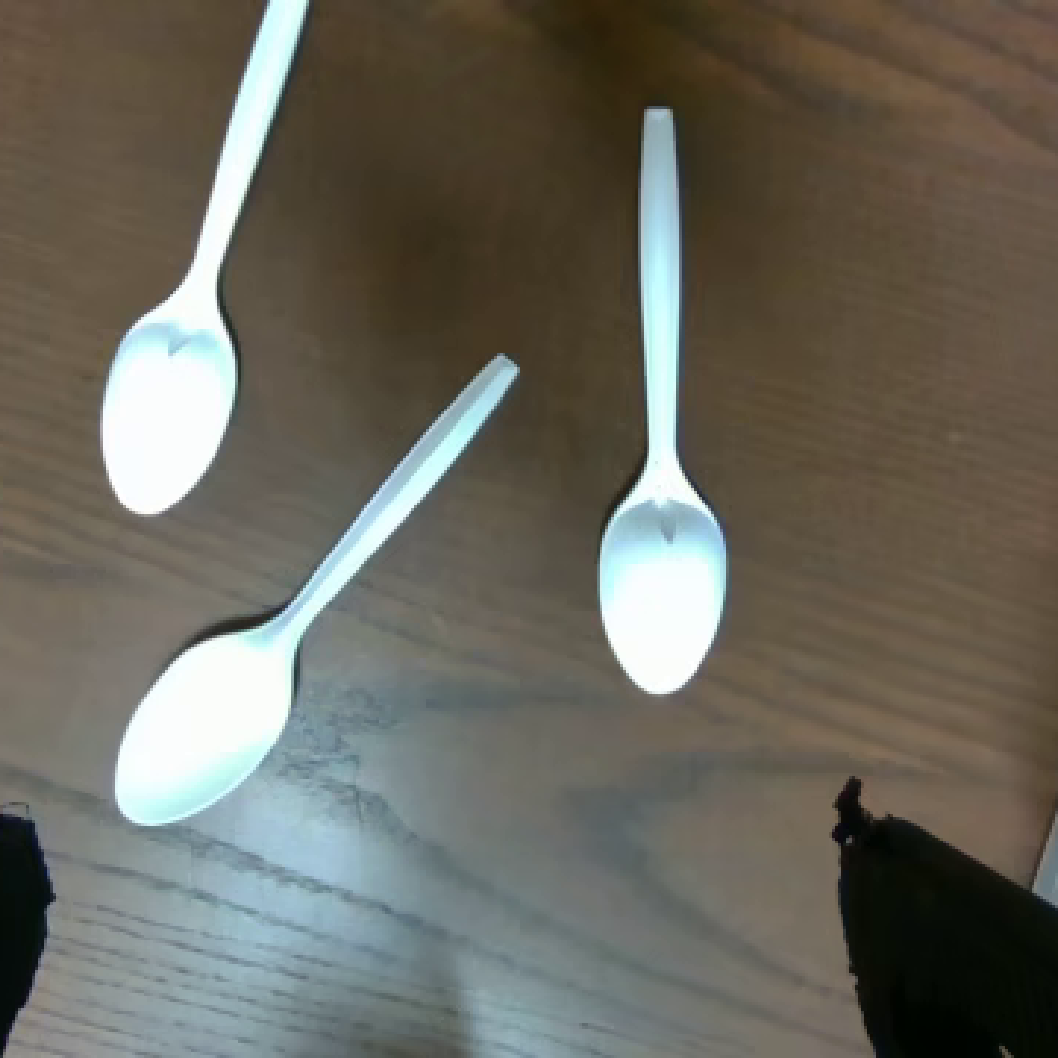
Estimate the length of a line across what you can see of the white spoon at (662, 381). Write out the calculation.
Physical size: about 17.0 cm
Edge pixels: (662, 110), (662, 692)
Size in the image = 692 - 110 = 582 px
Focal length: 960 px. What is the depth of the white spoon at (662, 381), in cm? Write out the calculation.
Distance from the camera = focal length * physical size / size in the image = 960 * 17.0 / 582 = 28.0 cm
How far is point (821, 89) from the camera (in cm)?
27.6
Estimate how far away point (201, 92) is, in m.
0.28
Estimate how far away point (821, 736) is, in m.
0.29
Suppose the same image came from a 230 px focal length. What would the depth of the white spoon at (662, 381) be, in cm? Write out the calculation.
Distance from the camera = focal length * physical size / size in the image = 230 * 17.0 / 582 = 6.7 cm
